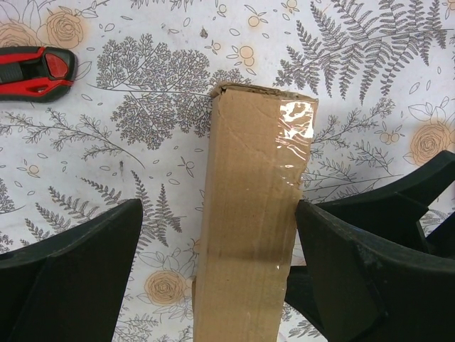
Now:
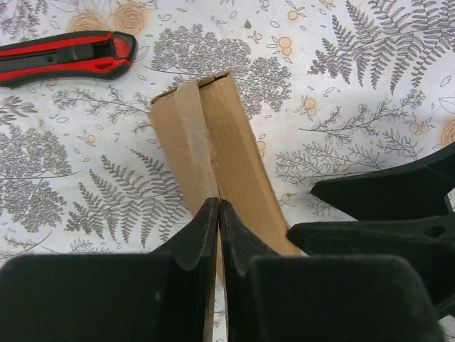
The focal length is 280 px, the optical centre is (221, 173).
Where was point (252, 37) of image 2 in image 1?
[210, 47]
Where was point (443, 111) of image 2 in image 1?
[413, 119]
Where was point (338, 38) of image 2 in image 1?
[303, 45]
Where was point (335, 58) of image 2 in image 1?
[301, 67]
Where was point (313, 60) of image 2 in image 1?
[279, 71]
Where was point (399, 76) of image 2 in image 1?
[369, 85]
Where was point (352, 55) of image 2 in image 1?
[319, 64]
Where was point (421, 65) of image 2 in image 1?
[390, 73]
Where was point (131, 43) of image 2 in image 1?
[69, 60]
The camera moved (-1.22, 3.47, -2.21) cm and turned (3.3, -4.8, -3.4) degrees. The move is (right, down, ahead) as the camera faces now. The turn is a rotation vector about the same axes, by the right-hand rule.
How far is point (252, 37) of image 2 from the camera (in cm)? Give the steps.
In image 1: (210, 47)
Lens distortion: small
With the camera's turn undone = (210, 47) rotated by (-3.3, 4.8, 3.4) degrees = (240, 66)
Parallax in y = 66 − 37 = 29 px
Pixels from centre = 66 − 173 = -107 px
Depth = (focal length × move down − pixels from centre × move ahead) / parallax = (280 × 3.47 − (-107) × (-2.21)) / 29 = (971.6 − 236.47) / 29 = 735.13 / 29 = 25.3 cm
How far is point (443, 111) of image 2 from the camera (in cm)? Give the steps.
In image 1: (413, 119)
Lens distortion: small
With the camera's turn undone = (413, 119) rotated by (-3.3, 4.8, 3.4) degrees = (450, 145)
Parallax in y = 145 − 111 = 34 px
Pixels from centre = 145 − 173 = -28 px
Depth = (focal length × move down − pixels from centre × move ahead) / parallax = (280 × 3.47 − (-28) × (-2.21)) / 34 = (971.6 − 61.88) / 34 = 909.72 / 34 = 26.8 cm
